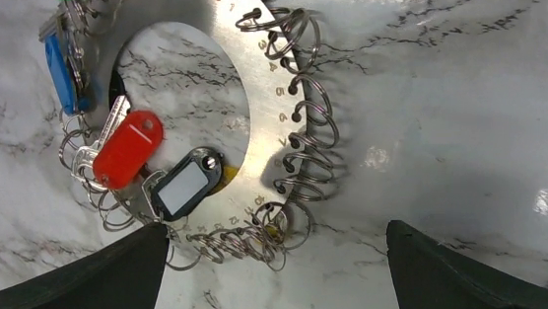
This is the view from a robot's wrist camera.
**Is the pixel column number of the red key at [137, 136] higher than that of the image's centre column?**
no

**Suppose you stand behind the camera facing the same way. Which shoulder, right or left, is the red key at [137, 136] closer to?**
left

